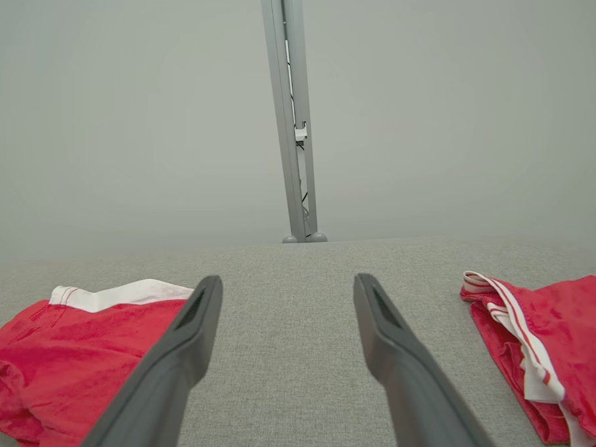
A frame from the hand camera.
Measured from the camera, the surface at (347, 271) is 41.6 cm away.
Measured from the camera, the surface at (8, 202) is 84.1 cm away.
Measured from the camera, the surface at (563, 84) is 64.5 cm away.
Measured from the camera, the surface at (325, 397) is 24.8 cm away.
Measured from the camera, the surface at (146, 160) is 77.4 cm away.
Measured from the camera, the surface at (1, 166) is 79.9 cm away.
